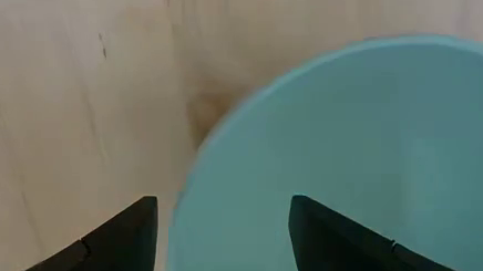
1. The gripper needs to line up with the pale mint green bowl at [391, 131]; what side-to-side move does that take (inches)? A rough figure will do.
Something like 3 in right.
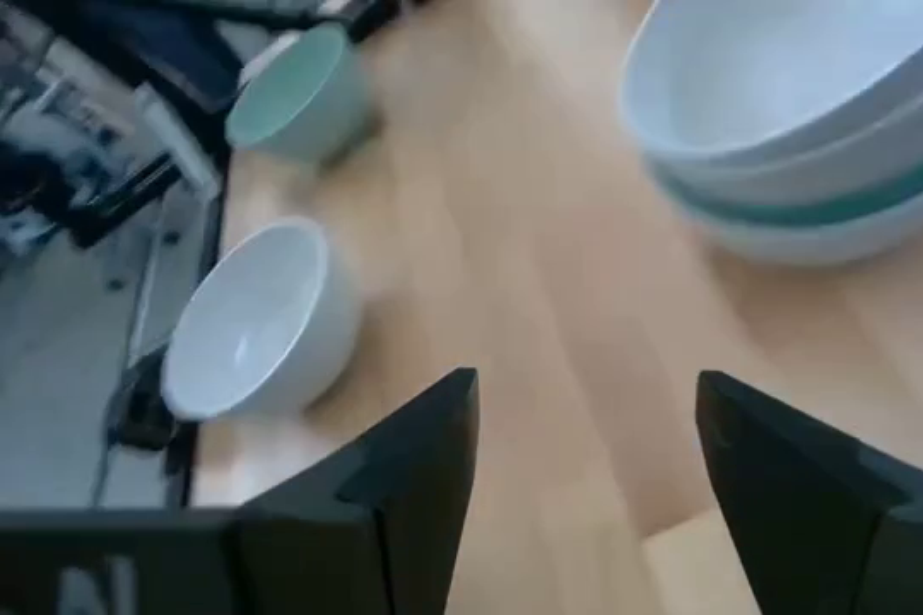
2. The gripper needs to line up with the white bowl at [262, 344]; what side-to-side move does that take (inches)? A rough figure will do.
Something like 9 in left.
